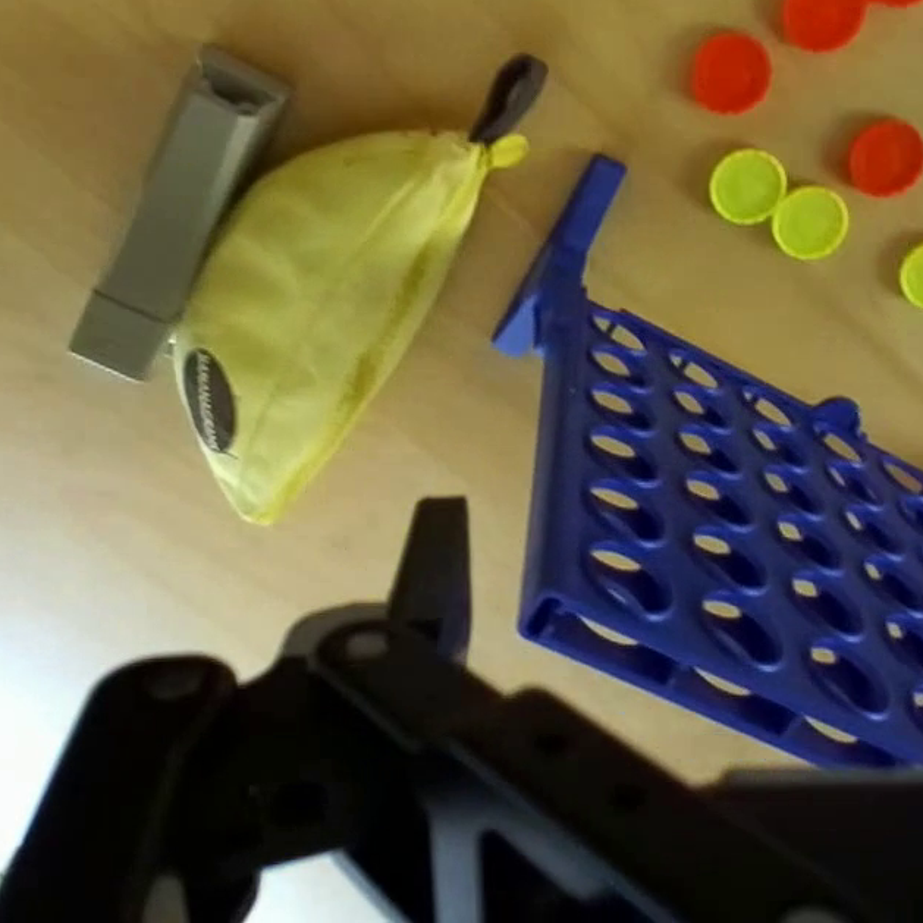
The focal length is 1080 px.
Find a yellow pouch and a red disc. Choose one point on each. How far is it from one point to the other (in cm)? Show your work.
Yellow pouch: pixel (342, 235), depth ~ 43.7 cm
Red disc: pixel (734, 62), depth ~ 43.6 cm
Difference across the image ~ 17.4 cm
Depth difference = 43.7 - 43.6 = 0.1 cm
Distance = sqrt(difference across the image**2 + depth difference**2) = sqrt(17.4**2 + 0.1**2) = 17.4 cm
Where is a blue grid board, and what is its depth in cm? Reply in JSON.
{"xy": [772, 575], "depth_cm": 32.2}
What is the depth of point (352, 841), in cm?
11.6
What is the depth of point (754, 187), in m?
0.459
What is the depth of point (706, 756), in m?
0.624
